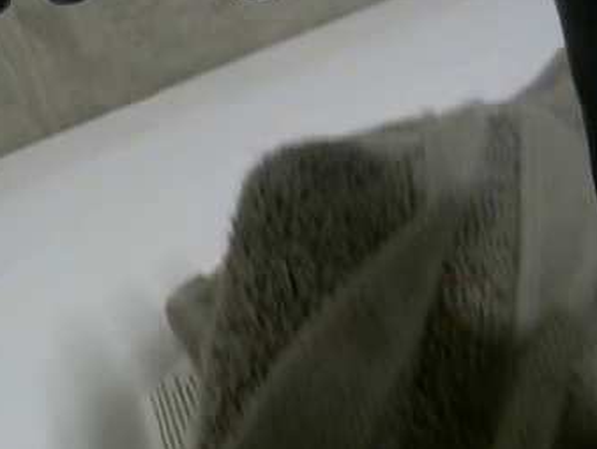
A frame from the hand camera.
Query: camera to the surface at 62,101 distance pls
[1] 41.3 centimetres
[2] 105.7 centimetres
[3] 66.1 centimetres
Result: [3]
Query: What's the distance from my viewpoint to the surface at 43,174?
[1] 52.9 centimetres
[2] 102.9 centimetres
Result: [1]
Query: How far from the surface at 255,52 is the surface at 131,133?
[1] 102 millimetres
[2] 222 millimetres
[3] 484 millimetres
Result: [2]
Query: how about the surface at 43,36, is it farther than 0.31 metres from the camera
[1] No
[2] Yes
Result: [2]
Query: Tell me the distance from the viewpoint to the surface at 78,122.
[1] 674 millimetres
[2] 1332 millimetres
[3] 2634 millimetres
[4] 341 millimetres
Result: [1]
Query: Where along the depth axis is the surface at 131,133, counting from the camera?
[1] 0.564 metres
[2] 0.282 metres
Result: [1]
